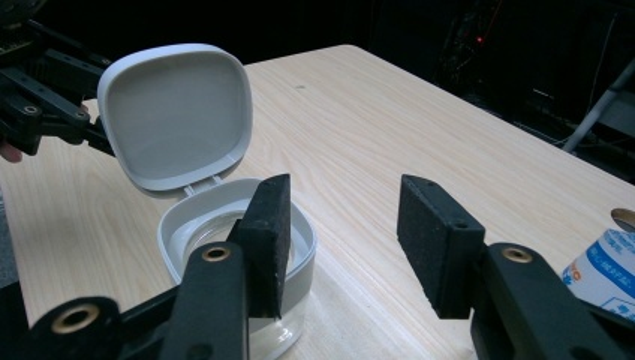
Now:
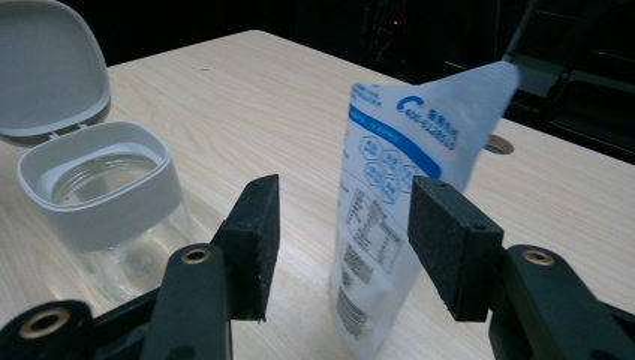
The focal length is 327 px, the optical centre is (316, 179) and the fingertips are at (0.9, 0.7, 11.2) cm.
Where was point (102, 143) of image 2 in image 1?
[229, 199]
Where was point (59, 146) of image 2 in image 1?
[194, 203]
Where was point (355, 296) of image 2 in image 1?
out of view
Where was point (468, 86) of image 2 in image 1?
out of view
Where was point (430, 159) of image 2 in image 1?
out of view
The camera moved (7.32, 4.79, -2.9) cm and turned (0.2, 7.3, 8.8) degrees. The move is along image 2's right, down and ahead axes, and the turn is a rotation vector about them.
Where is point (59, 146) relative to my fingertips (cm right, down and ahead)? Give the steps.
Match in image 1: (194, 203)
Lens distortion: small
Without the rotation = (194, 203) rotated by (-0.2, -7.3, -8.8) degrees = (150, 228)
Shift in x = 150 - 59 = 91 px
Pixels from centre = 150 - 316 = -166 px
Depth = (focal length × move right - pixels from centre × move ahead) / shift = (327 × 7.32 - (-166) × (-2.9)) / 91 = (2393.64 - 481.4) / 91 = 1912.24 / 91 = 21.0 cm
Right of the camera ≈ -16.8 cm
Down from the camera ≈ -2.2 cm
Offset = (right, down, depth) - fingertips = (-16.8, -2.2, 21.0) - (0.9, 0.7, 11.2) = (-17.7, -2.9, 9.8) cm
If I closed now, would that point be between the fingertips? no
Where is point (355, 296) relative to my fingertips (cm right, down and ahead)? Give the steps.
Match in image 1: out of view, so can't triangulate
Depth by eye ≈ 19.1 cm
Right of the camera = (x - centre x) × depth / focal length = (355 - 316) × 19.1 / 327 = 2.3 cm
Down from the camera = (y - centre y) × depth / focal length = (296 - 179) × 19.1 / 327 = 6.8 cm
Offset = (right, down, depth) - fingertips = (2.3, 6.8, 19.1) - (0.9, 0.7, 11.2) = (1.4, 6.1, 7.9) cm
If I closed now, would that point be between the fingertips? no
